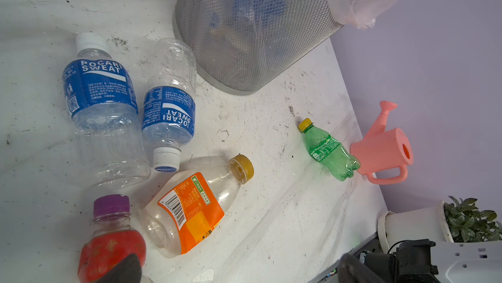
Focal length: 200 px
The purple-capped red-labelled bottle at (109,239) — depth? A rough figure will do.
177 mm
